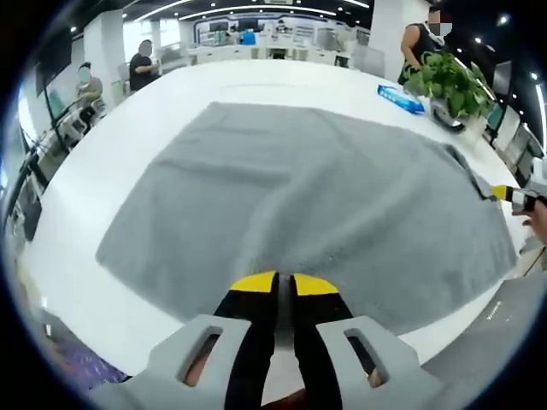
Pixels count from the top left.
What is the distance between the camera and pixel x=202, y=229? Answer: Somewhere near 14.2 cm.
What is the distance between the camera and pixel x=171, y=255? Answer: Somewhere near 12.3 cm.
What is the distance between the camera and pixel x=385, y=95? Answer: Somewhere near 46.8 cm.
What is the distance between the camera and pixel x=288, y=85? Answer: Somewhere near 41.0 cm.
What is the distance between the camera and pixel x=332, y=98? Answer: Somewhere near 36.9 cm.
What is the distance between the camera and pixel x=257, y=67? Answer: Somewhere near 58.2 cm.
